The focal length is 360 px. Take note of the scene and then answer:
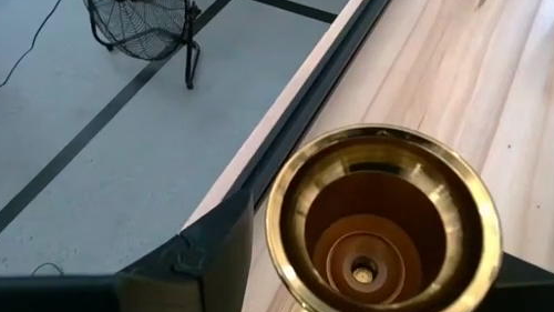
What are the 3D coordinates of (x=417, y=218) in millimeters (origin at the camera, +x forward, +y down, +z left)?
(71, 12, -28)

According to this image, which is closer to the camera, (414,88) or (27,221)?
(414,88)

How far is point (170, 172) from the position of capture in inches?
51.52

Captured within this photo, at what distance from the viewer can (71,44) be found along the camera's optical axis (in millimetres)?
1726

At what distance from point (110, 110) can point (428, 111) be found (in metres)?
1.45

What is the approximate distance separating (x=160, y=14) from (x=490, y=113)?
1.42 m

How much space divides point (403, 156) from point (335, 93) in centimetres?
25.5

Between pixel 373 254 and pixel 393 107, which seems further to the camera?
pixel 393 107

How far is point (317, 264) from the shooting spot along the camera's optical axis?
7.8 centimetres

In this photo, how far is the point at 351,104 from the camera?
0.31 metres

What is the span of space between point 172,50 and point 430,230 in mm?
1616

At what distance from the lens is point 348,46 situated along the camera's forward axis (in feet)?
1.06

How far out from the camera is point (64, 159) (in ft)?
4.51

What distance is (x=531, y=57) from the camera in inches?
12.48

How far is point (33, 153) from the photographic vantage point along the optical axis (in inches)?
55.07

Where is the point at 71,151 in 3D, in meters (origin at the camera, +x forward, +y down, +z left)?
(1.392, -0.017, 0.799)

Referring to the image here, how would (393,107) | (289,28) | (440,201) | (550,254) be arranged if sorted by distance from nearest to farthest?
(440,201) < (550,254) < (393,107) < (289,28)

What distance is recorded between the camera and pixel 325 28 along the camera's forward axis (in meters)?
1.65

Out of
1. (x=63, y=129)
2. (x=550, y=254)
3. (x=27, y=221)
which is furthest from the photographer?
(x=63, y=129)

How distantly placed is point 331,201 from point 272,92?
1.42m

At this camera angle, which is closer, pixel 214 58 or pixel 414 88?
pixel 414 88

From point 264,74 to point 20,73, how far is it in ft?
3.75

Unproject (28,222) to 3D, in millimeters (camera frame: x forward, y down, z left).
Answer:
(1246, 230, 863)
